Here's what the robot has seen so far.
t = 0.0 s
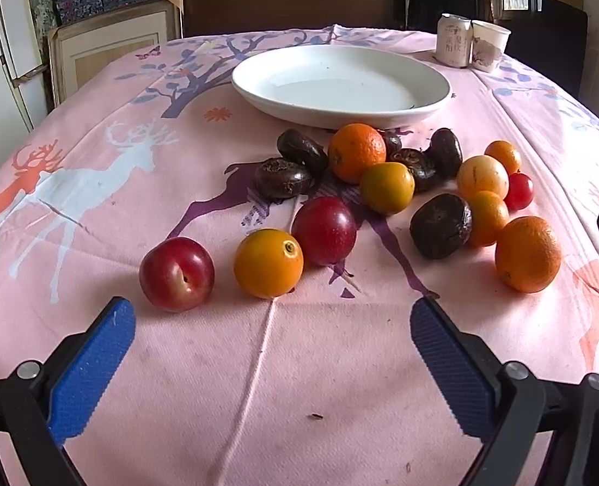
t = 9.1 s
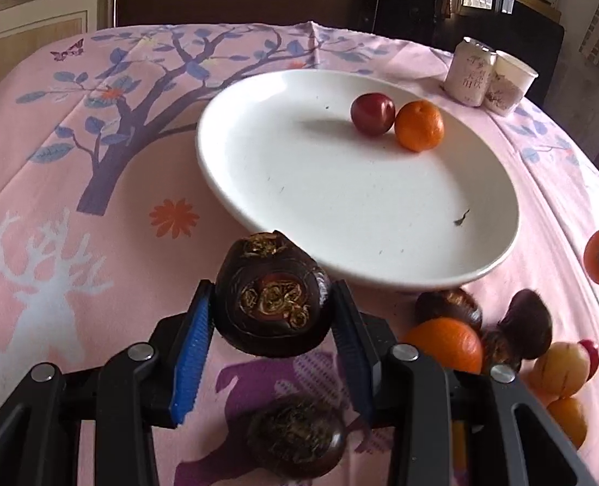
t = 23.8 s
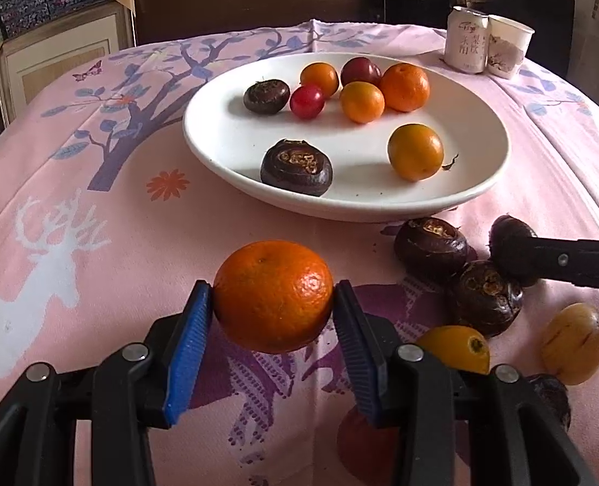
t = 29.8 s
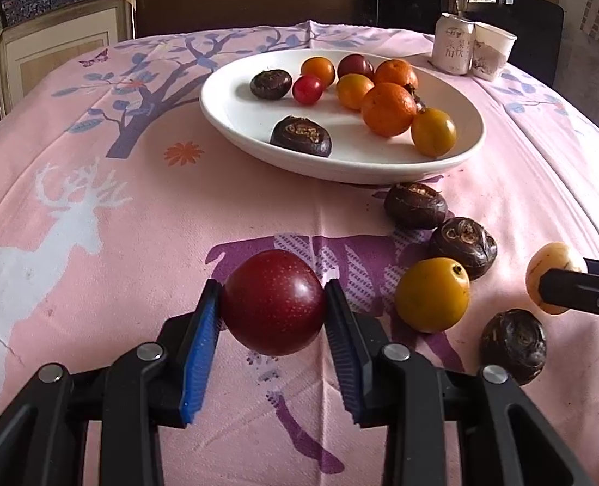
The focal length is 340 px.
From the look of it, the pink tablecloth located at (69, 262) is 0.170 m from the camera.
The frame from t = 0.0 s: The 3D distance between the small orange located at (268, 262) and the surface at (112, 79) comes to 0.503 m.
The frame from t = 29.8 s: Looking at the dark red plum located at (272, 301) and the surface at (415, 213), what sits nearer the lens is the dark red plum located at (272, 301).
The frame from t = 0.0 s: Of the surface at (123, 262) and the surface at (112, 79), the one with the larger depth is the surface at (112, 79).
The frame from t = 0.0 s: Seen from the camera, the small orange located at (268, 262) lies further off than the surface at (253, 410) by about 0.027 m.
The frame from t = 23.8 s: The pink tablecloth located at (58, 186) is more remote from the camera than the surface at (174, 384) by 0.151 m.
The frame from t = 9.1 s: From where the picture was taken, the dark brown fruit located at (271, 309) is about 0.103 m away.
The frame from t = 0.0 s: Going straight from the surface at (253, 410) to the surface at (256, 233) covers 0.089 m.
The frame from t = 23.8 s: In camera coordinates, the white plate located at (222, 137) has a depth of 0.243 m.
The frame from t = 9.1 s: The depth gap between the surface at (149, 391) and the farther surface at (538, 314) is 0.090 m.
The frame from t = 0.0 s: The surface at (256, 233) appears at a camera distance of 0.173 m.
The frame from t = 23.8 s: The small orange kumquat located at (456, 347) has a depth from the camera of 0.114 m.
